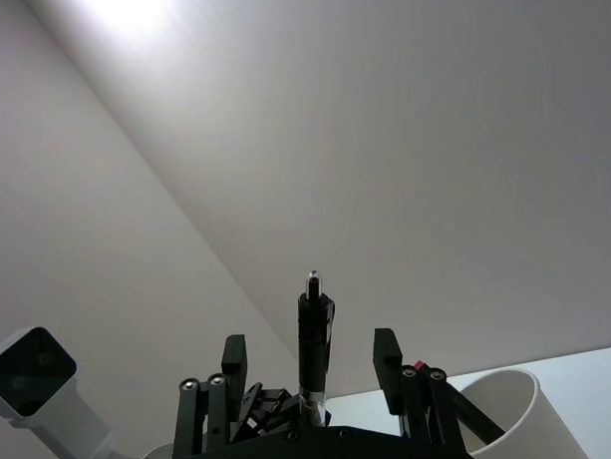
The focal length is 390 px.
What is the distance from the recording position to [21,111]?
34.92 inches

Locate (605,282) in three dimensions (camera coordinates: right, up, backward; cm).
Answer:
(30.5, -5.4, -39.8)

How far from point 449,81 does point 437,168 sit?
100mm

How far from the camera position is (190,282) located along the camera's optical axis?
93.6 cm

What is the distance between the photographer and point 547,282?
0.44m

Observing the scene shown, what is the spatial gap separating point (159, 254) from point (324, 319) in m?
0.86

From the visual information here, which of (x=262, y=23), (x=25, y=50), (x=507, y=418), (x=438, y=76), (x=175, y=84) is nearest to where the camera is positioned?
(x=507, y=418)

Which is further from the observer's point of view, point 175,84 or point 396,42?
point 175,84

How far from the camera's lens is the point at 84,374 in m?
0.76

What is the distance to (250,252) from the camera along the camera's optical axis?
87.5 cm

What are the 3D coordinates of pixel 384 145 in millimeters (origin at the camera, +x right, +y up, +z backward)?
(99, 106, -497)

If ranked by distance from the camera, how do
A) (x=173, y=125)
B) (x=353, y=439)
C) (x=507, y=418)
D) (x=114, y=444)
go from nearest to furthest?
(x=353, y=439)
(x=114, y=444)
(x=507, y=418)
(x=173, y=125)

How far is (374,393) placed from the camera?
2.538 ft

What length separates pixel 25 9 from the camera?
990 millimetres

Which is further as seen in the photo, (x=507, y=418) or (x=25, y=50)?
(x=25, y=50)

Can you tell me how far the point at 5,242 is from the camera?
772 millimetres

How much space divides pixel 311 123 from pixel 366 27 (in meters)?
0.16

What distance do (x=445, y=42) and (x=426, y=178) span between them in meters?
0.15

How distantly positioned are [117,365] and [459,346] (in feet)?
2.17

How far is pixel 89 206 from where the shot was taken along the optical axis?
88.6 centimetres

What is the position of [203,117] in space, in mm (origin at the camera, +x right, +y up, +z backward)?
(-192, 212, -740)

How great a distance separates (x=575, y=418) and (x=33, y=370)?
0.46m

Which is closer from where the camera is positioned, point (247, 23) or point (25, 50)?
point (247, 23)
